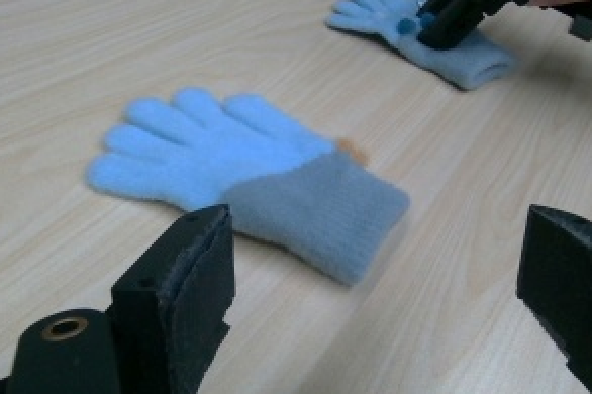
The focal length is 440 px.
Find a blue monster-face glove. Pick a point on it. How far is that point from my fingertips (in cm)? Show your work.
Where the fingertips would meet: at (377, 235), depth ≈ 11.4 cm
Blue monster-face glove: at (201, 152), depth ≈ 19.5 cm
Forward = object depth - fingertip depth = 19.5 - 11.4 = 8.1 cm
Right of the fingertips ≈ -7.1 cm
Down from the fingertips ≈ -3.1 cm
Distance = √(forward² + right² + down²) = √(8.1² + (-7.1)² + (-3.1)²) = 11.2 cm
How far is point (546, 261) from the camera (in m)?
0.089
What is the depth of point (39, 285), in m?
0.152
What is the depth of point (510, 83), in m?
0.311
